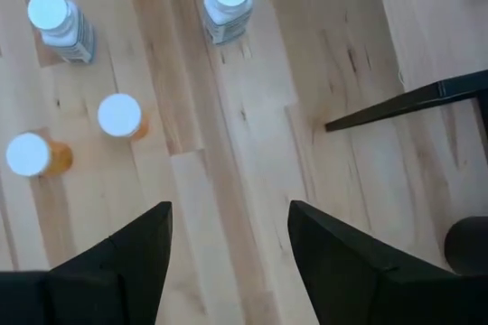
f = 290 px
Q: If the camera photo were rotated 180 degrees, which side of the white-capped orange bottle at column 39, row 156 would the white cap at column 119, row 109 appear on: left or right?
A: Left.
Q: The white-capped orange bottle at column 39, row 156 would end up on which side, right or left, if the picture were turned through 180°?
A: Right.
